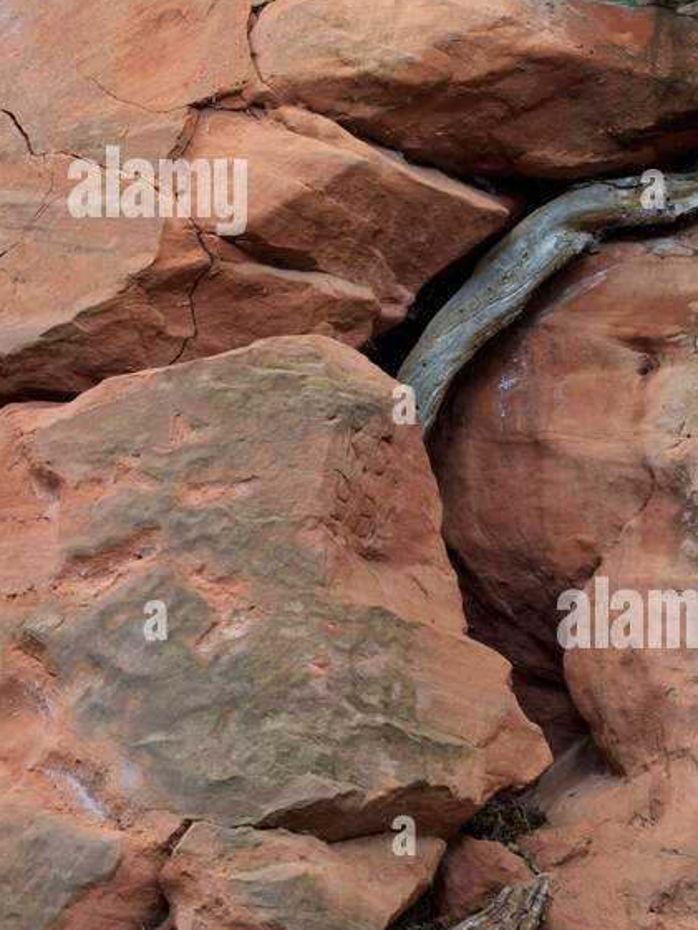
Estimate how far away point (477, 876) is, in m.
6.250
